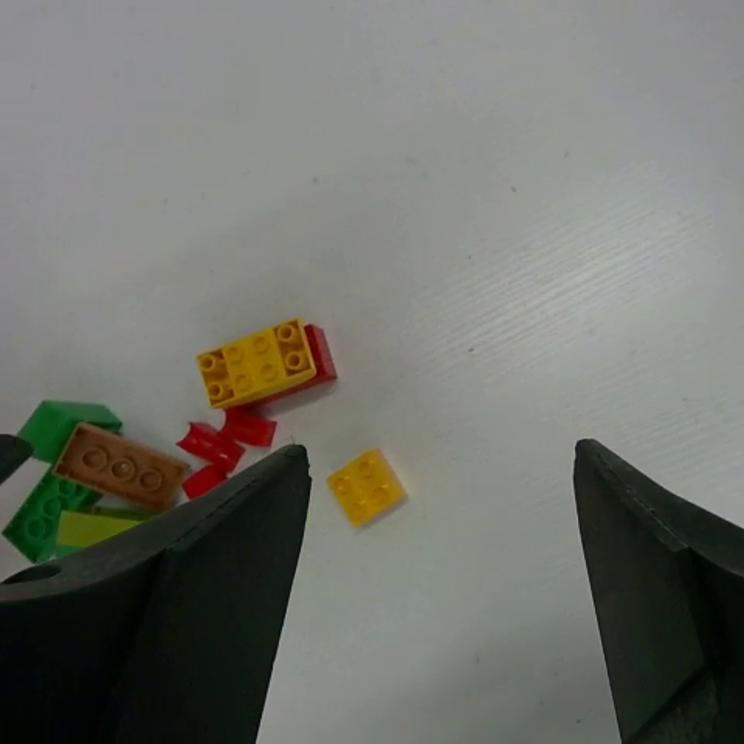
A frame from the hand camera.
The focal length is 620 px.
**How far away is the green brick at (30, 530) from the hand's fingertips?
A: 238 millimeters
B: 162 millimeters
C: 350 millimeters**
C: 350 millimeters

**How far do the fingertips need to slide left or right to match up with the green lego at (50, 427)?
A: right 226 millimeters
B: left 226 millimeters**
B: left 226 millimeters

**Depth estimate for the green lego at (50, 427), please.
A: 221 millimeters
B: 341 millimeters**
B: 341 millimeters

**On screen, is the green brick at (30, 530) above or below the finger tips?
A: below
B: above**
A: below

